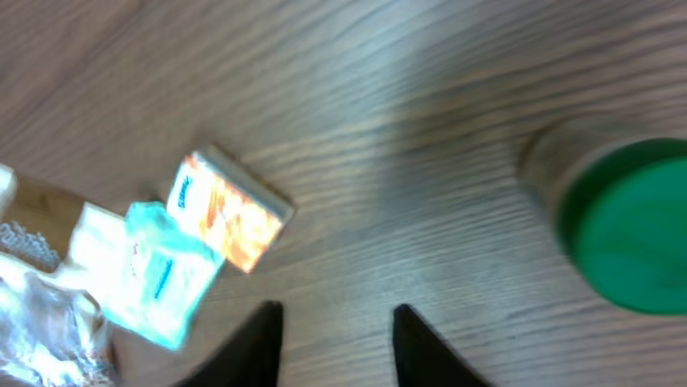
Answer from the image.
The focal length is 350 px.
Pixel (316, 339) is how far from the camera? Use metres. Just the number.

0.291

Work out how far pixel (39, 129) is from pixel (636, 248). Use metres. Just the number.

0.378

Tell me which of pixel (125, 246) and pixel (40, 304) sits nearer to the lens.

pixel (125, 246)

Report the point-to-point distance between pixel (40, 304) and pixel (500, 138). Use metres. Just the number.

0.401

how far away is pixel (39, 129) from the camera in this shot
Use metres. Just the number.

0.268

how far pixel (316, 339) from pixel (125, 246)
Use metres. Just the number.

0.168

